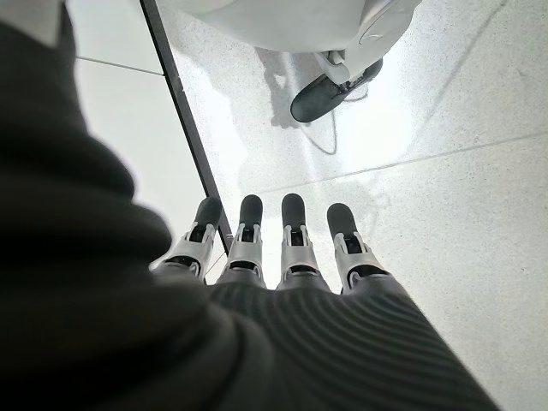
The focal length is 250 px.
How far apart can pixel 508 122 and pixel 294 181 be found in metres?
0.384

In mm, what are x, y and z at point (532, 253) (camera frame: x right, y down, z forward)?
(536, 89, 474)

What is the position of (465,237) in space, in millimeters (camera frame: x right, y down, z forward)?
(426, 61, 505)

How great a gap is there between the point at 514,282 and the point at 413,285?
0.594ft

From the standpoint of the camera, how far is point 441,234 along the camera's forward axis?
51.7 cm

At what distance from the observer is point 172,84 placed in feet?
1.689

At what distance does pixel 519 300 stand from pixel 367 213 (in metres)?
0.348

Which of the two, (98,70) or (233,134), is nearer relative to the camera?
(98,70)

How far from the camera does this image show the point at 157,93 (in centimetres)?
46.0

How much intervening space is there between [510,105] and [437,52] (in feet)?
0.497

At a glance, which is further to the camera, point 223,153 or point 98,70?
point 223,153

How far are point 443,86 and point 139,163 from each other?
528mm

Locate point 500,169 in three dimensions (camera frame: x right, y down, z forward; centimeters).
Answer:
(44.7, -6.9, 45.2)

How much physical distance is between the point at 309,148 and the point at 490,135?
312mm

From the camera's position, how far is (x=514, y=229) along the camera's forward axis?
1.551 ft

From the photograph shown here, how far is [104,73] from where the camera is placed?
368mm

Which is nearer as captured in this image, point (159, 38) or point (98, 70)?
point (98, 70)

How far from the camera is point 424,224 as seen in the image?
522mm

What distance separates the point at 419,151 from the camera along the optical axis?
484mm

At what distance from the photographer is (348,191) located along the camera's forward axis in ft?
1.794

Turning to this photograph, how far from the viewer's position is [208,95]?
570 mm
